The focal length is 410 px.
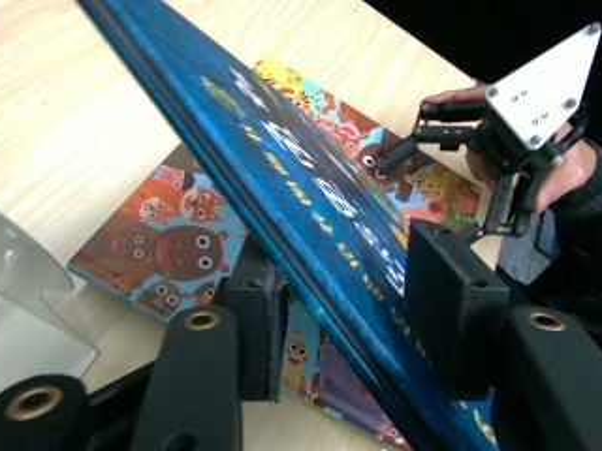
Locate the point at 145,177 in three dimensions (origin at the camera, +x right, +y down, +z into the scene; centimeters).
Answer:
(-12.5, -3.9, 33.2)

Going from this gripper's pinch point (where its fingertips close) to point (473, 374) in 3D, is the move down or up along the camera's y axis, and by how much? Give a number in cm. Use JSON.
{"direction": "down", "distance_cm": 2.1}

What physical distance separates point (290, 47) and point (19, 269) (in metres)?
0.380

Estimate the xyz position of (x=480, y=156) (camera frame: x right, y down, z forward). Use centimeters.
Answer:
(15.9, -6.1, 35.5)

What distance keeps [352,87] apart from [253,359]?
17.37 inches

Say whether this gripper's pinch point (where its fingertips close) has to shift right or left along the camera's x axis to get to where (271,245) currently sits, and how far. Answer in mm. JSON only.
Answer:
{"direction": "left", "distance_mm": 18}

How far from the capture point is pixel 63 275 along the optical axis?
15.2 centimetres

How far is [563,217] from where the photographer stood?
16.55 inches

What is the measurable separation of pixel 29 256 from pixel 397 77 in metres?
0.464

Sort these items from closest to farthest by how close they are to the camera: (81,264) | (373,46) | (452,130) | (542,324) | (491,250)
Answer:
(542,324)
(81,264)
(452,130)
(491,250)
(373,46)

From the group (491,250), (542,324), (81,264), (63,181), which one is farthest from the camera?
(491,250)

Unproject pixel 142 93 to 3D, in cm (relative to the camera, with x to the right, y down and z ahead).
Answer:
(-14.2, -11.9, 36.9)

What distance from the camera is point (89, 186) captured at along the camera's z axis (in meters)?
0.313

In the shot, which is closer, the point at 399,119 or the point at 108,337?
the point at 108,337

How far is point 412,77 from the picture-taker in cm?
52.0

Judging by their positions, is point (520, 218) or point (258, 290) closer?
point (258, 290)

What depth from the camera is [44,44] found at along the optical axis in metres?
0.357

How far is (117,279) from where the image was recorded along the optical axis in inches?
10.27

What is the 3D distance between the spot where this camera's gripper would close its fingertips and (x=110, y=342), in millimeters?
219

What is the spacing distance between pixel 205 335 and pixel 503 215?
1.046 feet

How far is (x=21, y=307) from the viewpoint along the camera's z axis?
0.844 feet

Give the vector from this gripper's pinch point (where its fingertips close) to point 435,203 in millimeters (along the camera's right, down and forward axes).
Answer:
(113, -28, 265)

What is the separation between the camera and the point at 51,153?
0.315 m

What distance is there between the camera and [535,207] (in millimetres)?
317

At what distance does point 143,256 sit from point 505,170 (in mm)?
280

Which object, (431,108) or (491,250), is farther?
(491,250)
